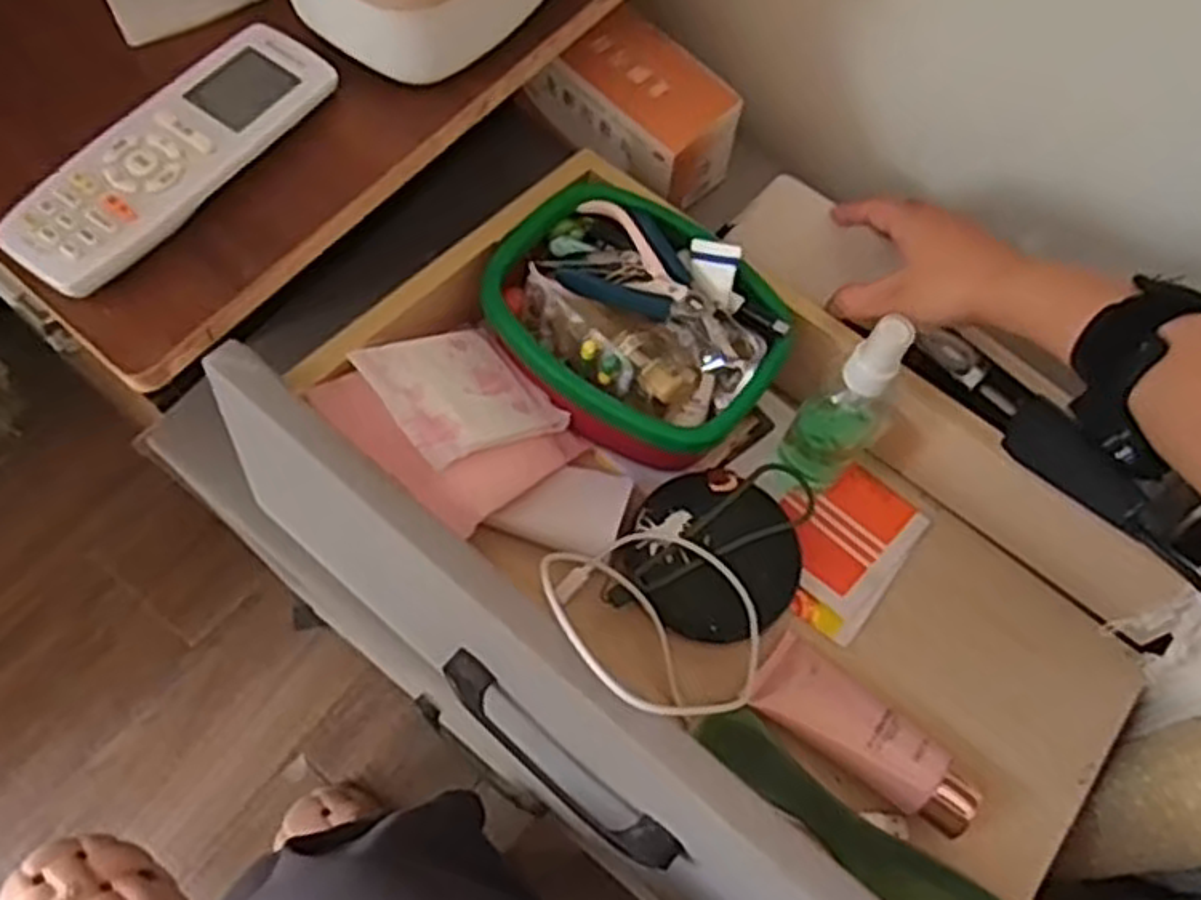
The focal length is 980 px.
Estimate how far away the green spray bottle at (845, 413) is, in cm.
49.8
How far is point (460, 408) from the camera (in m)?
0.49
